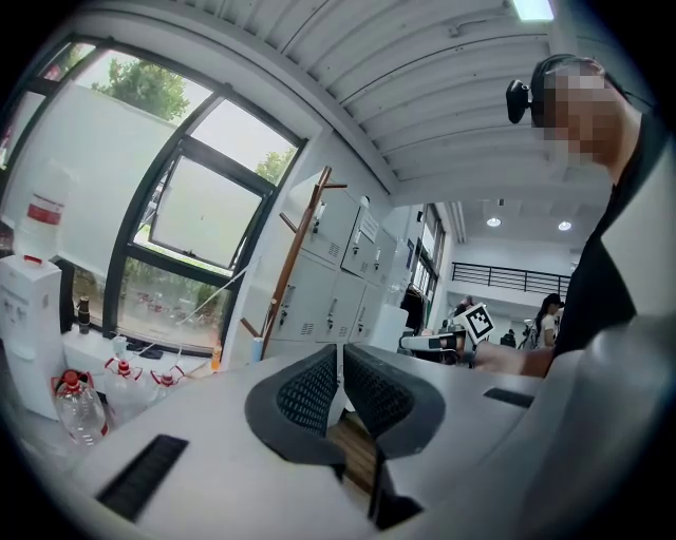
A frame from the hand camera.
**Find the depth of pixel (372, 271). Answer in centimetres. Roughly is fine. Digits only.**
118

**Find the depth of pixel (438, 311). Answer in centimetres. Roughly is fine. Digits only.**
536

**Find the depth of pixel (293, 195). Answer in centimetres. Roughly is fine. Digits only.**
100

